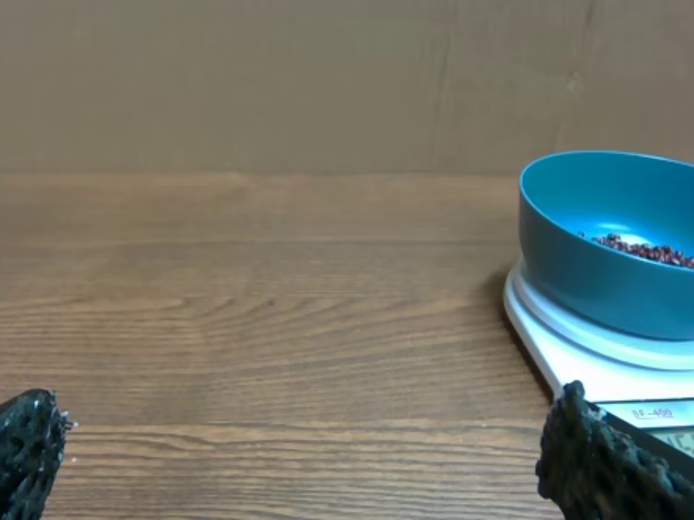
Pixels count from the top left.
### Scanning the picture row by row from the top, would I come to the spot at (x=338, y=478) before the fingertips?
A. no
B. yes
A. no

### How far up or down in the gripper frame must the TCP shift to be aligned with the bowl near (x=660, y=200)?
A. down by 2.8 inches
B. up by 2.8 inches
A. down by 2.8 inches

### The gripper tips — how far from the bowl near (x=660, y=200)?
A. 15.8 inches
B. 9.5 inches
A. 15.8 inches

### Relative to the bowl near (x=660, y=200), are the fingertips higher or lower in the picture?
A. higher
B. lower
B. lower

